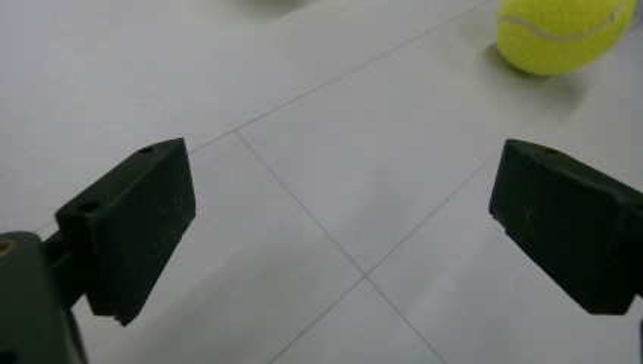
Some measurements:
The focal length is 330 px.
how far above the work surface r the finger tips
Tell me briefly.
The fingertips are 4.0 cm off the work surface.
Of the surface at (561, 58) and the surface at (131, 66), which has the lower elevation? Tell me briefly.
The one that's lower is the surface at (131, 66).
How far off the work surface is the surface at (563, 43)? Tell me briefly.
Relative to the work surface, the height of the surface at (563, 43) is 3.4 cm.
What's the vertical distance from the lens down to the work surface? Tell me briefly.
The camera is 12.6 cm above the work surface.
